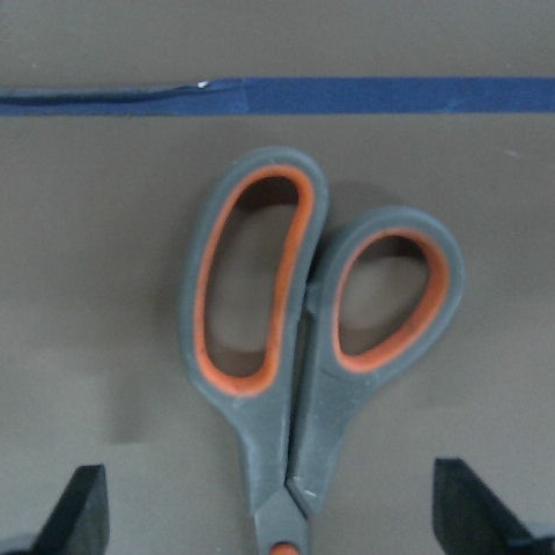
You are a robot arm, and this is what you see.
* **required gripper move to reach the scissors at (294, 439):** 0.8 centimetres right, 1.1 centimetres up, 0.1 centimetres back
